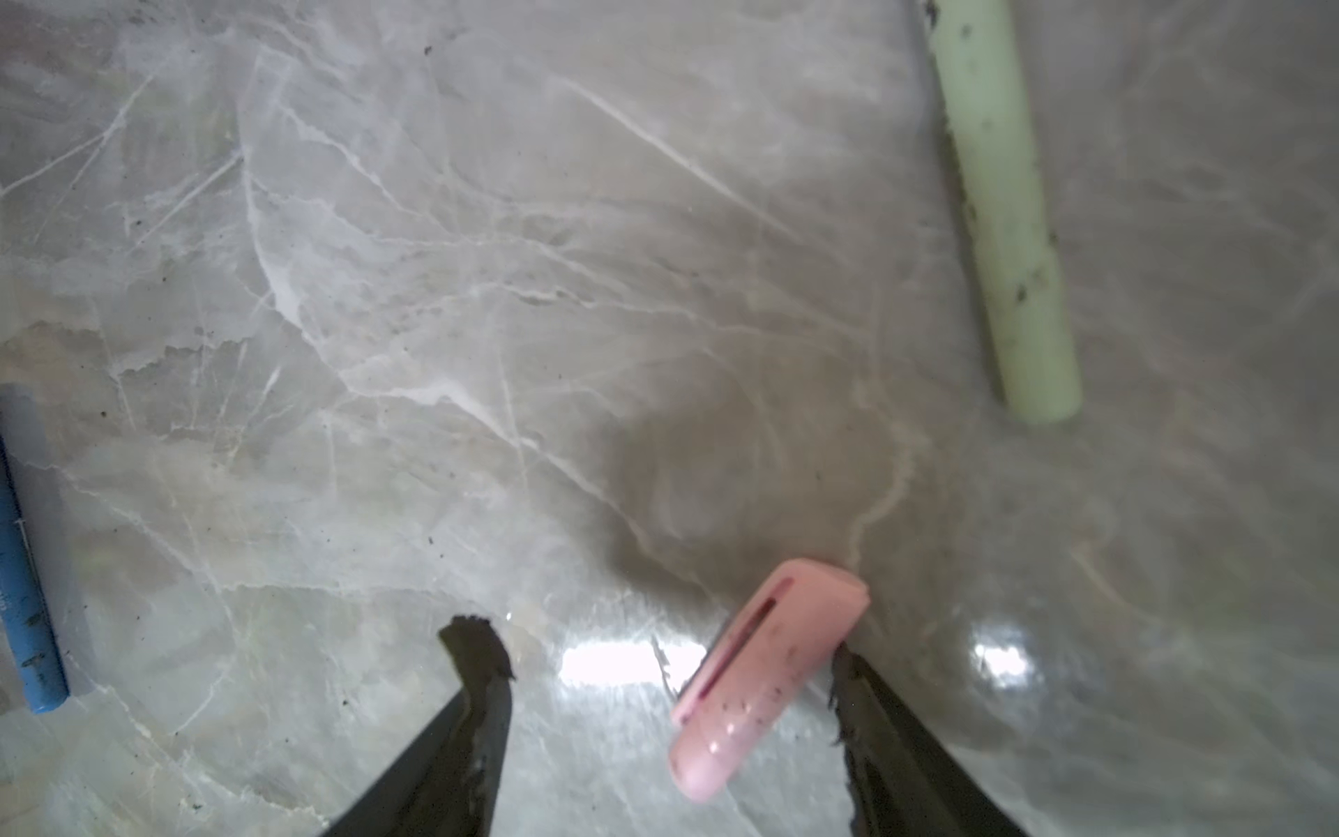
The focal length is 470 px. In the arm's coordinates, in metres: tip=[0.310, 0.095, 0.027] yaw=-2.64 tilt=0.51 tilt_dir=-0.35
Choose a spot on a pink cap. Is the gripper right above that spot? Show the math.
Pink cap: pixel (768, 681)
Spot straight below the gripper: (689, 638)
Offset right in the picture ≈ 0.018 m
Offset up in the picture ≈ -0.002 m
Picture right, in the arm's axes = (cos(yaw), sin(yaw)) = (cos(-2.64), sin(-2.64)) = (-0.877, -0.481)
Picture up, in the arm's axes = (-sin(yaw), cos(yaw)) = (0.481, -0.877)
Move = offset right × picture right + offset up × picture up = 0.018 × (-0.877, -0.481) + (-0.002) × (0.481, -0.877) = (-0.017, -0.007) m
Goal = tip + move = (0.310, 0.095) + (-0.017, -0.007) = (0.293, 0.088) m
Length of the move = √((-0.017)² + (-0.007)²) = 0.018 m
Lined up (within 0.02 m)? 0.018 < 0.02, so yes
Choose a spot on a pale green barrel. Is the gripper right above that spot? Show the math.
Pale green barrel: pixel (1005, 217)
Spot straight below the gripper: (689, 638)
Offset right in the picture ≈ 0.055 m
Offset up in the picture ≈ 0.082 m
Picture right, in the arm's axes = (cos(yaw), sin(yaw)) = (cos(-2.64), sin(-2.64)) = (-0.877, -0.481)
Picture up, in the arm's axes = (-sin(yaw), cos(yaw)) = (0.481, -0.877)
Move = offset right × picture right + offset up × picture up = 0.055 × (-0.877, -0.481) + 0.082 × (0.481, -0.877) = (-0.009, -0.098) m
Goal = tip + move = (0.310, 0.095) + (-0.009, -0.098) = (0.301, -0.003) m
Length of the move = √((-0.009)² + (-0.098)²) = 0.098 m
Lined up (within 0.02 m)? 0.098 ≥ 0.02, so no
